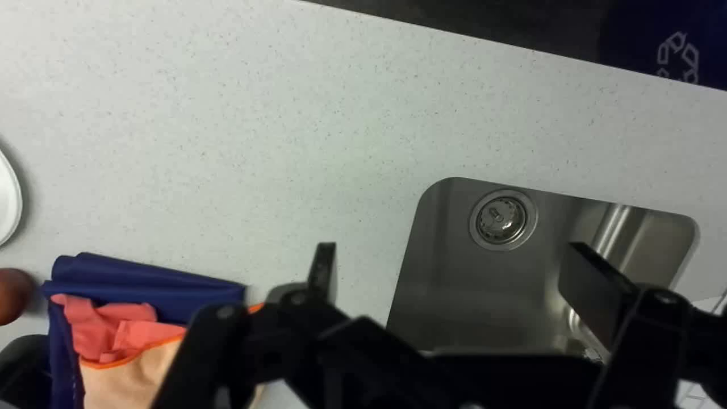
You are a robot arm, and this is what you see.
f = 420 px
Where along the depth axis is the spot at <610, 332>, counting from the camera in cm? 12.8
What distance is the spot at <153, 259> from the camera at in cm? 52.1
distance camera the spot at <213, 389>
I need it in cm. 8.3
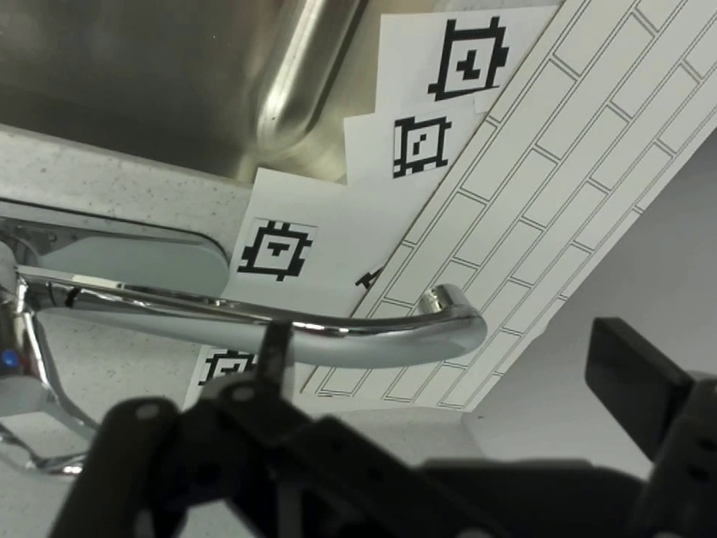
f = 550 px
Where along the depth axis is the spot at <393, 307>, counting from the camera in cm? 43.5
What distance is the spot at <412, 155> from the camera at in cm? 35.7
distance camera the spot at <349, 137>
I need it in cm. 33.2
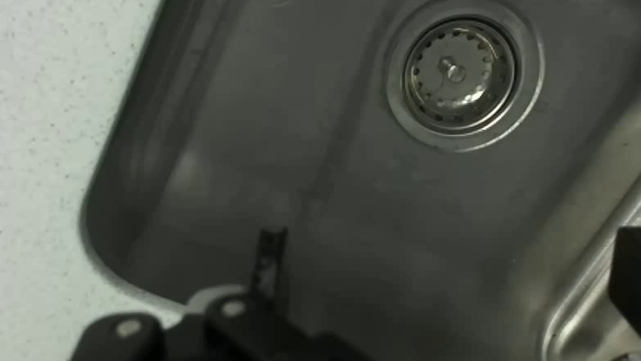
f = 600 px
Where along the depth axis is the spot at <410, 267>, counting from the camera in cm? 49.4
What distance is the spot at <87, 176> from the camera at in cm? 29.3
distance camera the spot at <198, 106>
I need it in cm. 43.0
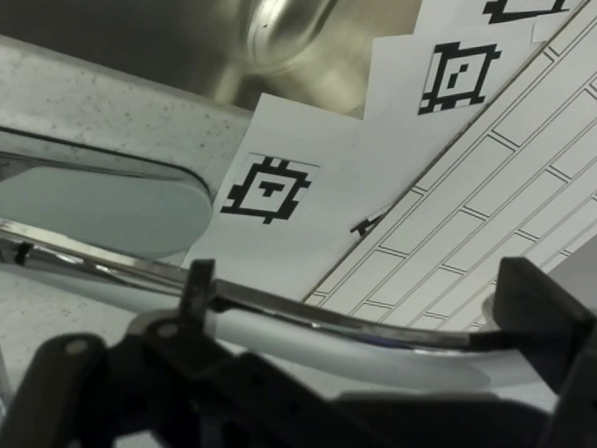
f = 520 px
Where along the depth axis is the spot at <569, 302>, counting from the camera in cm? 13.5
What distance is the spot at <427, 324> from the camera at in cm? 46.5
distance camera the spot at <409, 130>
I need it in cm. 29.2
